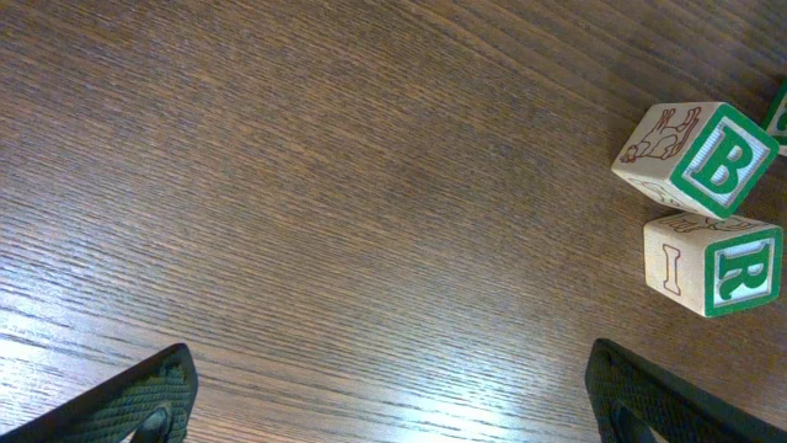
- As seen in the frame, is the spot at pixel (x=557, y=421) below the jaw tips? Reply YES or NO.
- YES.
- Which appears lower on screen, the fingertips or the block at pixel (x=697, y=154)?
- The fingertips.
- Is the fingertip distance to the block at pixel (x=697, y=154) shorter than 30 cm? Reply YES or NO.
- YES.
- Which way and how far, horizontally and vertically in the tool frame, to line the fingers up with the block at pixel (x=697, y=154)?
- Right: 10.0 cm; up: 3.5 cm.
